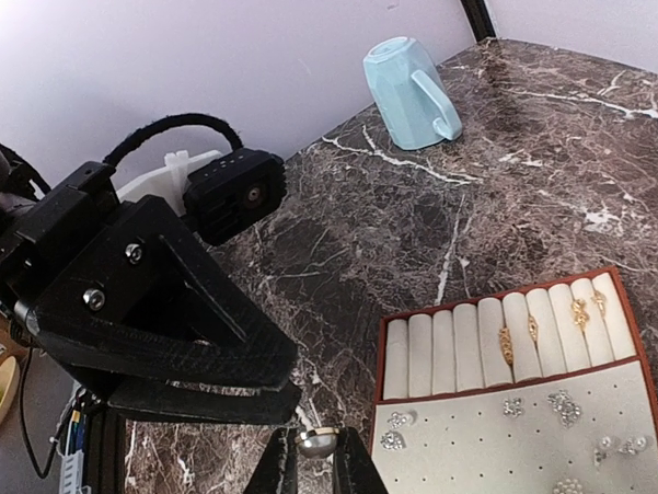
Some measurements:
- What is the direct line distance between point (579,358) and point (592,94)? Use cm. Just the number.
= 31
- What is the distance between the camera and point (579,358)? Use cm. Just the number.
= 16
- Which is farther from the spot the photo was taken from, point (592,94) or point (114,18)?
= point (114,18)
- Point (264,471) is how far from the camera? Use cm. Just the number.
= 7
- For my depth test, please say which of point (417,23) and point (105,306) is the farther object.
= point (417,23)
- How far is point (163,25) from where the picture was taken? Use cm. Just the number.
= 43
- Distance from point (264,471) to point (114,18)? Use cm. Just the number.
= 56
